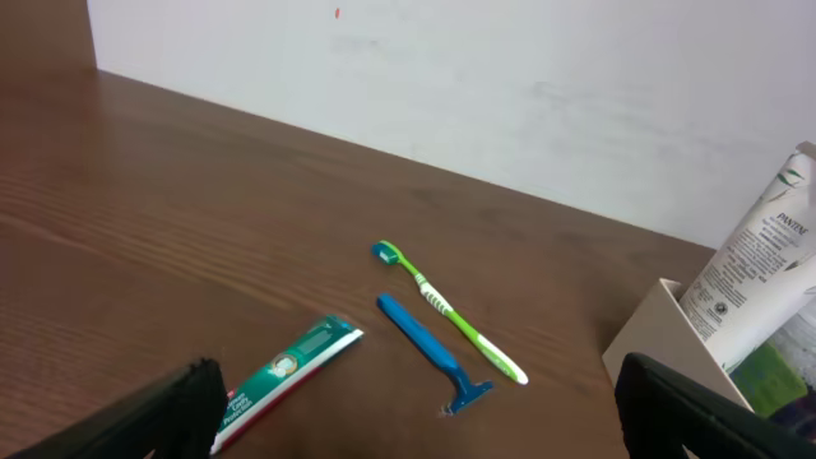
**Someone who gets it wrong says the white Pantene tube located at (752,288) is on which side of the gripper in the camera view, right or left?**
Left

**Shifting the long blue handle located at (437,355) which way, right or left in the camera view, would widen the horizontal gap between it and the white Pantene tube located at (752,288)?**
Left

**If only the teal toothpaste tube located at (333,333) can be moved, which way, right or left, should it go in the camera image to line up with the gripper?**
Right

